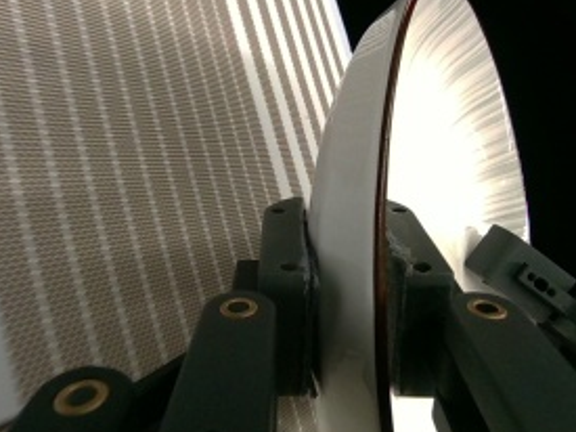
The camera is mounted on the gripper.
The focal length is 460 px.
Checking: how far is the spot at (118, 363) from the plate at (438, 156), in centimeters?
I get 15.8 cm.
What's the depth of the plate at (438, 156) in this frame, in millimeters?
Somewhere near 208 mm.
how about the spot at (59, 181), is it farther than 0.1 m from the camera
yes
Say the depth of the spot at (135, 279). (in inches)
6.7 in or so.
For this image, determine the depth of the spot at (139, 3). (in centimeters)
Approximately 21.1 cm.
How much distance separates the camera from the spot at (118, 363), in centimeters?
Approximately 15.7 cm.
